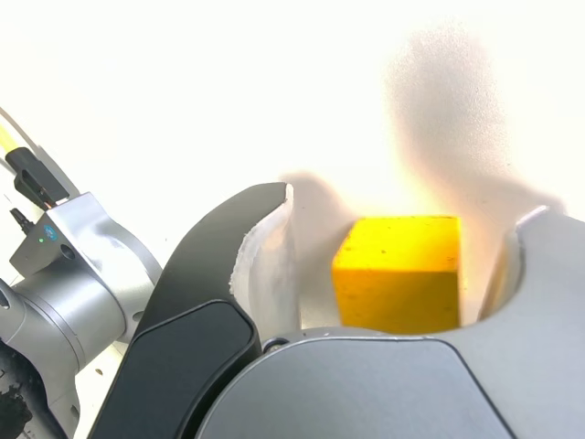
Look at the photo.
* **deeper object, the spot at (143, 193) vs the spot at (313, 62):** The spot at (143, 193)
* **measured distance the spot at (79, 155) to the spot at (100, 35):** 8 centimetres
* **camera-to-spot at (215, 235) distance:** 9 centimetres
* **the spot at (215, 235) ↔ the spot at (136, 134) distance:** 12 centimetres
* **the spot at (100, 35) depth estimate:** 17 centimetres
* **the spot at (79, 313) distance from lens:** 20 centimetres
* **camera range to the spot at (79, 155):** 21 centimetres
